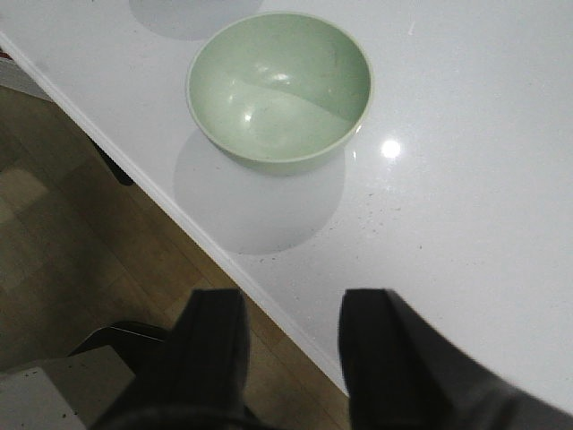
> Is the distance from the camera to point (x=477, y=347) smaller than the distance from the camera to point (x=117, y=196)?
Yes.
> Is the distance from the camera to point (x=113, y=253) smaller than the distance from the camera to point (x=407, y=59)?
No.
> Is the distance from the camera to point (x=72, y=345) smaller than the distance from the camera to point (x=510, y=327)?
No.
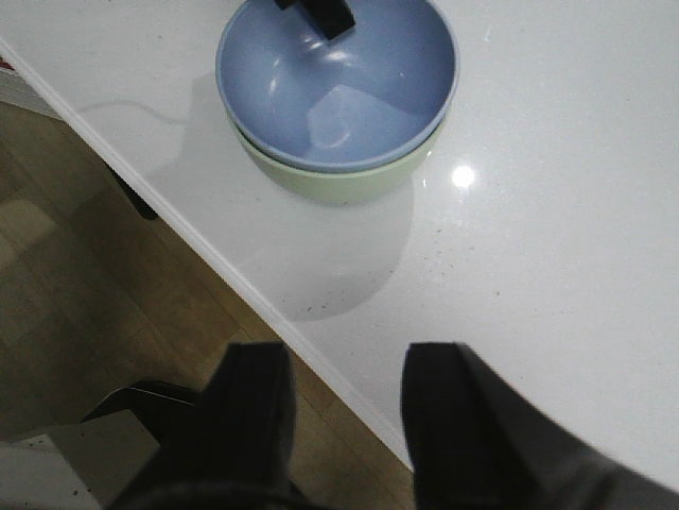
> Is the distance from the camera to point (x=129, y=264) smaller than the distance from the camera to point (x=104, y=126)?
No.
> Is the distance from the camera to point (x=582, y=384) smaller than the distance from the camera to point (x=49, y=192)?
Yes.
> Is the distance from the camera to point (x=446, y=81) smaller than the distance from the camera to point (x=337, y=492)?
Yes.
